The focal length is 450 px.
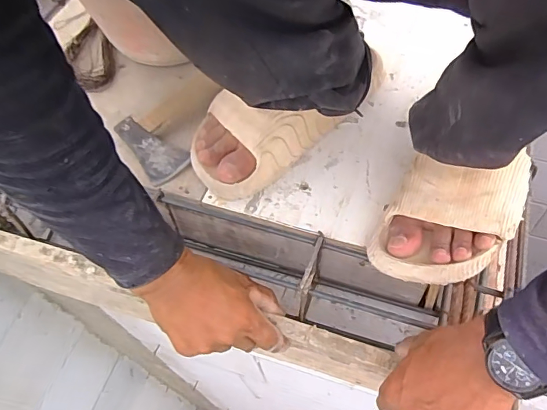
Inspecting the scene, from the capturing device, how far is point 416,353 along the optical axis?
0.349 m

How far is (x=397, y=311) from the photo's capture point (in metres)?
0.532

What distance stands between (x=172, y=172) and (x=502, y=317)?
1.290ft

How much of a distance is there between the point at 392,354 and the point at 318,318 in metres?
0.133

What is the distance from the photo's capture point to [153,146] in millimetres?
564

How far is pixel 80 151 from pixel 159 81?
1.141 ft

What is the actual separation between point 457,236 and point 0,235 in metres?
0.517

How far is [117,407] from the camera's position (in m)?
1.241

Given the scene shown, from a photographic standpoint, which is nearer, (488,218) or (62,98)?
(62,98)

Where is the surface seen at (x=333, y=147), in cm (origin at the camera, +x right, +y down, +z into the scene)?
(7.7, -6.8, 56.1)

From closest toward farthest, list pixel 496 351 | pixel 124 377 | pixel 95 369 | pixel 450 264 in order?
pixel 496 351, pixel 450 264, pixel 95 369, pixel 124 377

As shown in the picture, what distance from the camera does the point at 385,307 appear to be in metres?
0.537

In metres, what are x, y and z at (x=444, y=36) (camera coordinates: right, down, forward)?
(0.255, -0.247, 0.671)

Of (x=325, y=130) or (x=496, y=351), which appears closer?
(x=496, y=351)

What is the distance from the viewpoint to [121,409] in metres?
1.262

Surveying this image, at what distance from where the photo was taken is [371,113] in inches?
23.13

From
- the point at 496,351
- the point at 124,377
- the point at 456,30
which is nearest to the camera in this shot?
the point at 496,351

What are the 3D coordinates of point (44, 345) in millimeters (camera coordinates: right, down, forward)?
(-441, 278, 911)

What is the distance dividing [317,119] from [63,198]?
0.308 meters

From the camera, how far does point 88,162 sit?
337mm

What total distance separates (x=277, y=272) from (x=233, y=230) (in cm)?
8.2

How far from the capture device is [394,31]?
0.671m

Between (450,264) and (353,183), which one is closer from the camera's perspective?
(450,264)
